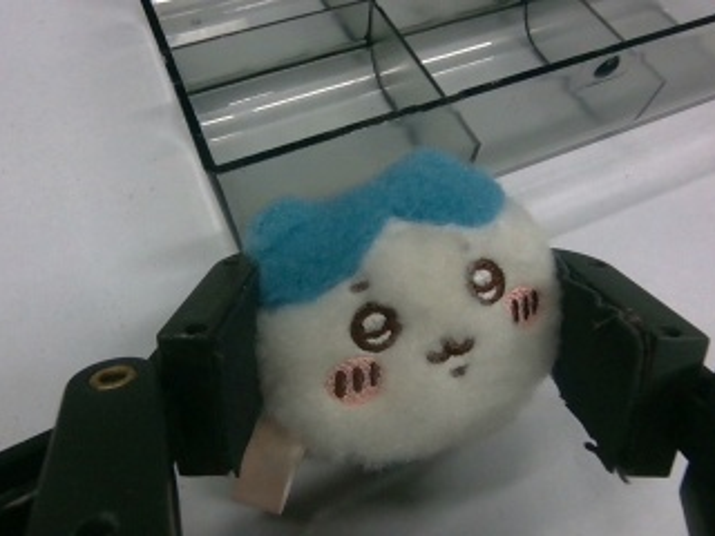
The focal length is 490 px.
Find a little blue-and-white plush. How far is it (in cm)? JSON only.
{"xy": [410, 318], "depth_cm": 7.4}
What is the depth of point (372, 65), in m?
0.157
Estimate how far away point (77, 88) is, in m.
0.157
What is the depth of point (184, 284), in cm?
12.6
